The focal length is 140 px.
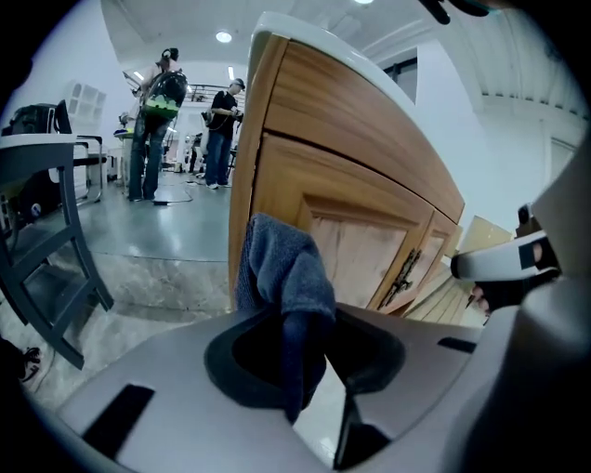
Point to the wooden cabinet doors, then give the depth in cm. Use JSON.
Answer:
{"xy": [356, 243], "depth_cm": 14.7}

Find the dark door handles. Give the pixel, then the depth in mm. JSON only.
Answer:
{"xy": [404, 273], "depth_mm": 219}

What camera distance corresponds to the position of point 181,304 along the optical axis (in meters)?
0.51

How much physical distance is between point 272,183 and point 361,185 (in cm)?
7.5

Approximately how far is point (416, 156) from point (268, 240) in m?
0.18

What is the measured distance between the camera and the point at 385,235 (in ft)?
0.53

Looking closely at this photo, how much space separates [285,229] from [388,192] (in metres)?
0.11

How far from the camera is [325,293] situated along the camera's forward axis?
0.242 feet

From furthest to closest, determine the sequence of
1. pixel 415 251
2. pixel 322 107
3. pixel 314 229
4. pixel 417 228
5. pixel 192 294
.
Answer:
1. pixel 192 294
2. pixel 415 251
3. pixel 417 228
4. pixel 314 229
5. pixel 322 107

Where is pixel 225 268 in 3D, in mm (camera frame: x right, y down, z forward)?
(-279, 126, 519)

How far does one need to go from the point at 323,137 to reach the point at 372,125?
0.05 m

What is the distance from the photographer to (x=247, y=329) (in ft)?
0.18

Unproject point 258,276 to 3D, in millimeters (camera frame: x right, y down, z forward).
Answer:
(-23, 25, 86)

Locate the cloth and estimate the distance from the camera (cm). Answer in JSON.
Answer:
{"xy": [281, 268], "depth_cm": 8.2}

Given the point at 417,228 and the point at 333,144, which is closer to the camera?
the point at 333,144

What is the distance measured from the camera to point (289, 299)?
70mm

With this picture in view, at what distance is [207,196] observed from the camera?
134.5 cm

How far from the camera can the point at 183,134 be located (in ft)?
9.04

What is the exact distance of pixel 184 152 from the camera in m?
2.85
